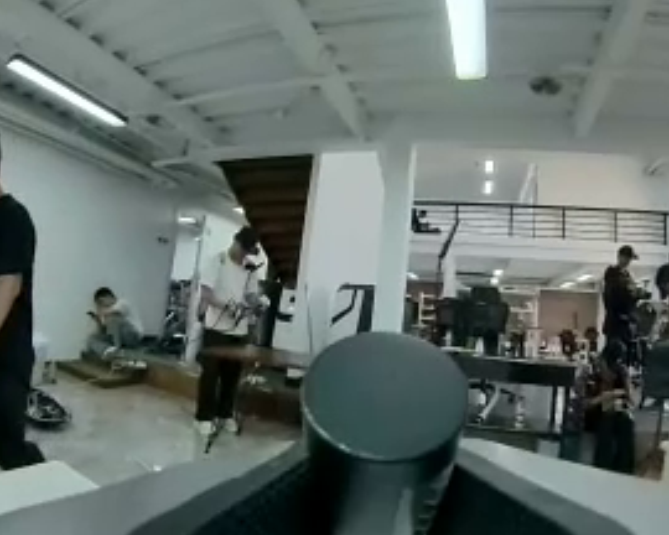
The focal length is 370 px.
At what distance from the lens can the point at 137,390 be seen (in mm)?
3793

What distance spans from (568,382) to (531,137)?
6.769 ft

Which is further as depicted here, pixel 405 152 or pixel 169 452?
pixel 405 152

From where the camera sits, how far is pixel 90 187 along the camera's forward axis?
162.00 inches

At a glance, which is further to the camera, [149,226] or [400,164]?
[149,226]

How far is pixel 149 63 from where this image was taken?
2841 mm

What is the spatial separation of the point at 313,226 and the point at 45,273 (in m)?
3.097

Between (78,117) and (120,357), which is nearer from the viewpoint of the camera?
(78,117)

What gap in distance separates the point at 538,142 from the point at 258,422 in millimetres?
3558

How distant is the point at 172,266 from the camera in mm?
5476

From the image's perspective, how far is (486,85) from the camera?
8.657ft

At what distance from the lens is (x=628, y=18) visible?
1.423 meters

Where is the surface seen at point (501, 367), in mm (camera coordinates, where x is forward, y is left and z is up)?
(2478, -1189, -729)

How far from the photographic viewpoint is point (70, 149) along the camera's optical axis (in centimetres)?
374.6

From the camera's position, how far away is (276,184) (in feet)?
15.418

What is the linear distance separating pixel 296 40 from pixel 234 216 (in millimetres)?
4026

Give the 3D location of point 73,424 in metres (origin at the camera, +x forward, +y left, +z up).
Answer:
(2.522, 2.050, -1.221)
